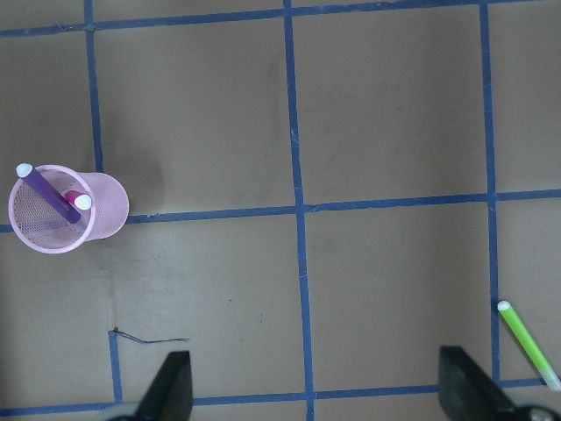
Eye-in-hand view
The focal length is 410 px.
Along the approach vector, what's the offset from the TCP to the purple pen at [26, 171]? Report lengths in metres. around 0.214 m
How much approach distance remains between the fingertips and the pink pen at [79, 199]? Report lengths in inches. around 9.6 in
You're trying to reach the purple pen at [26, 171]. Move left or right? left
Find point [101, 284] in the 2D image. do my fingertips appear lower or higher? lower
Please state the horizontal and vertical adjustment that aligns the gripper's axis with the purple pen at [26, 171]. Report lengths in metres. 0.242 m to the left and 0.070 m up
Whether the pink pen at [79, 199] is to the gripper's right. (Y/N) N
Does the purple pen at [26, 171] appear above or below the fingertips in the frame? above
